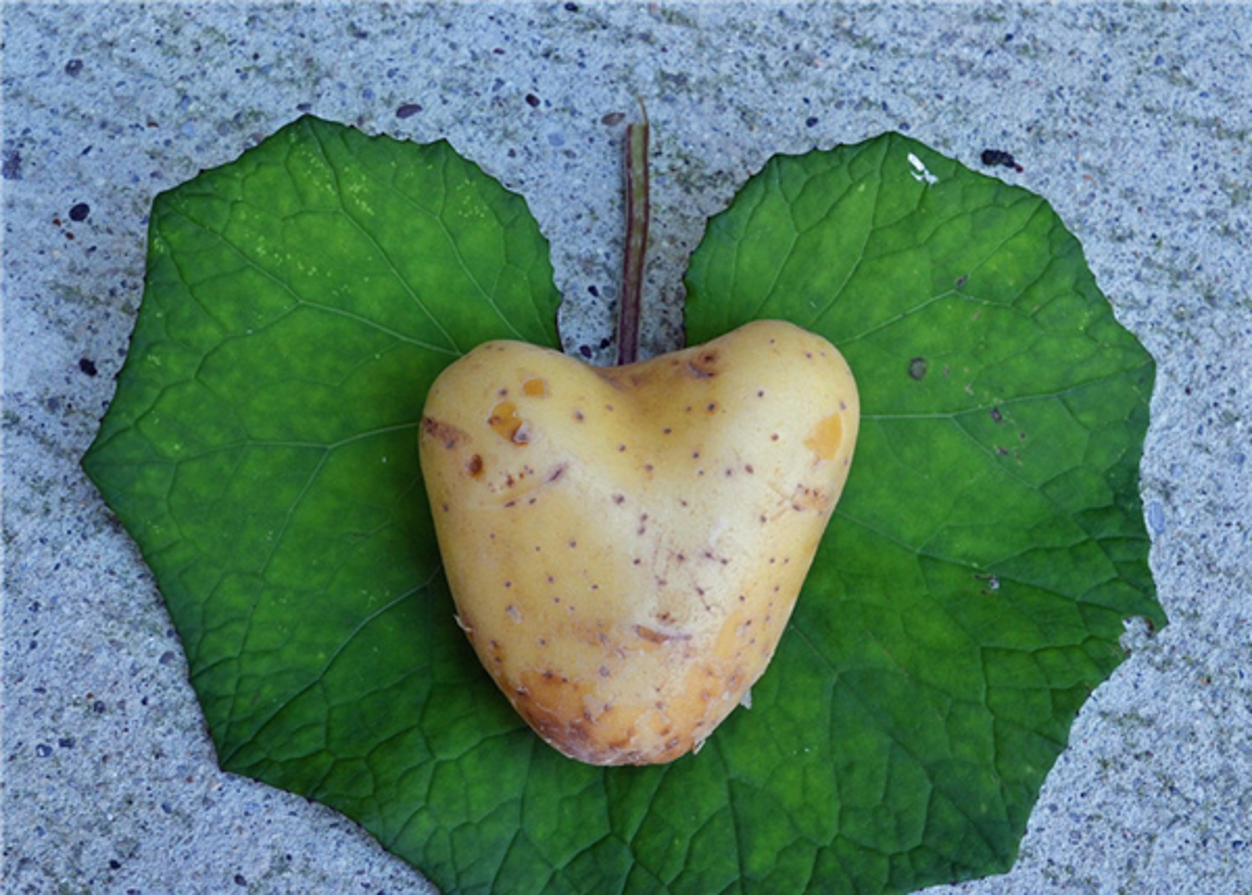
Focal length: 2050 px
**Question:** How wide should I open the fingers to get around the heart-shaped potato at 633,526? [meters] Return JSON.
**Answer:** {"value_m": 0.083}

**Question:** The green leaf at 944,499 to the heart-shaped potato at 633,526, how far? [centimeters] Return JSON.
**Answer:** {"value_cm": 7.6}

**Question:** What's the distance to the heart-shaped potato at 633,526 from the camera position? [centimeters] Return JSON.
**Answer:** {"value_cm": 36.3}

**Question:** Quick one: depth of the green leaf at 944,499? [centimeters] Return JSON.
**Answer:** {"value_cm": 40.6}

